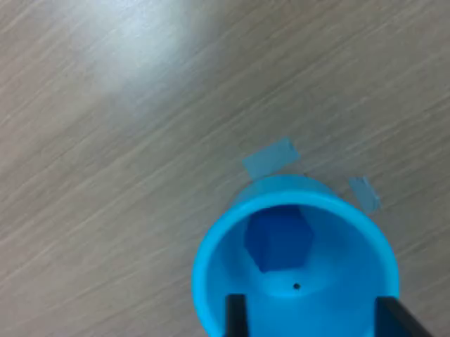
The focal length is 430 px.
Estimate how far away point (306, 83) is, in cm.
25.9
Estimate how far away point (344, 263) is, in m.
0.266
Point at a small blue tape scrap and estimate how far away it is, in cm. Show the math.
Location: (280, 154)
Endpoints: (248, 171), (294, 147)
Apparent size = sqrt((294 - 248)^2 + (171 - 147)^2) = 52 px
Actual size ≈ 3.3 cm
Depth = focal length * actual size / apparent size = 430 * 3.3 / 52 = 27.3 cm
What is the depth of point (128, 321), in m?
0.308
